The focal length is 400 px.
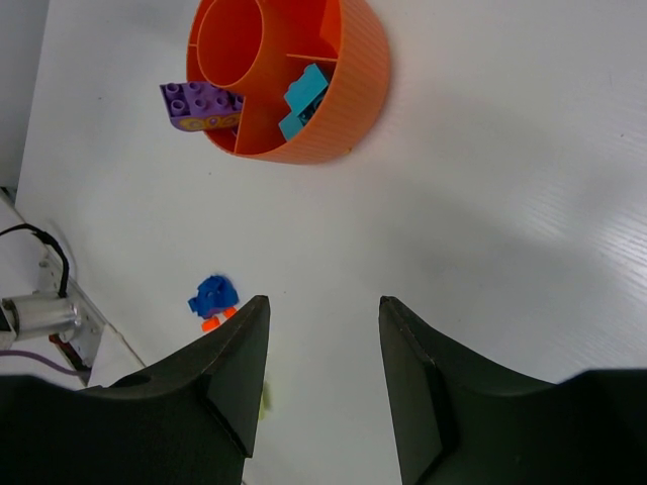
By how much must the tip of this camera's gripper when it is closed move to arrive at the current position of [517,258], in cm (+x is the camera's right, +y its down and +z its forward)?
(13.7, -1.4, 13.6)

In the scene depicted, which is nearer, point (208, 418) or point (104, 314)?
point (208, 418)

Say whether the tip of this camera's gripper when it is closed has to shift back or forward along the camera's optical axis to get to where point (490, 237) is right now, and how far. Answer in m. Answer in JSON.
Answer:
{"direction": "forward", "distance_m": 0.145}

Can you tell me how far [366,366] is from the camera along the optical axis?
1.170 feet

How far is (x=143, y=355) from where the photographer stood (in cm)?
53.9

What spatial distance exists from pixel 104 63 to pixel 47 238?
279 millimetres

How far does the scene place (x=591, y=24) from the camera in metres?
0.253

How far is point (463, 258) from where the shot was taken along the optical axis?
1.001 ft

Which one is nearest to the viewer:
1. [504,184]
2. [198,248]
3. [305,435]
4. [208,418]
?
[208,418]

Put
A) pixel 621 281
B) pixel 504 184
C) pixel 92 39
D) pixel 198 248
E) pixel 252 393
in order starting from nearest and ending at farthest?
pixel 252 393 → pixel 621 281 → pixel 504 184 → pixel 198 248 → pixel 92 39

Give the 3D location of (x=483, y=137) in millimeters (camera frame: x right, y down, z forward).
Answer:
(113, -81, 292)

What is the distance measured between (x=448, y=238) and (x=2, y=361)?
0.899 meters

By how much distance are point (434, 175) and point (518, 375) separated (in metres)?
0.255

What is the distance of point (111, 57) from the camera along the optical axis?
537mm

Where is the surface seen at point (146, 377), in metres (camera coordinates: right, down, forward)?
(-0.036, 0.025, 0.077)

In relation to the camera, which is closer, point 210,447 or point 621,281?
point 210,447

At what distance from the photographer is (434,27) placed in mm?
306

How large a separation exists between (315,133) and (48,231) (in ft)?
2.005

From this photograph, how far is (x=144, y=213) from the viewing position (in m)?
0.518

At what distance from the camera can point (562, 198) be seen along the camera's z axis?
267mm

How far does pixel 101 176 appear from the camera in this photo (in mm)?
567

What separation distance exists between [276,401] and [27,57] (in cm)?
73.9

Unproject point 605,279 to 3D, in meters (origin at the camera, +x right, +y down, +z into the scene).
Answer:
(0.179, 0.021, 0.257)

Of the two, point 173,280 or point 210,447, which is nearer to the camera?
point 210,447

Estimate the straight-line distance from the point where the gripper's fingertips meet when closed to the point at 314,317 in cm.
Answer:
23.9

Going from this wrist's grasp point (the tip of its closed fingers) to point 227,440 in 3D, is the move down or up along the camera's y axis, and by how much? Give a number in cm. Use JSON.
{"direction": "down", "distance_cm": 2.1}

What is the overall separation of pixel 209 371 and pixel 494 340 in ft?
0.872
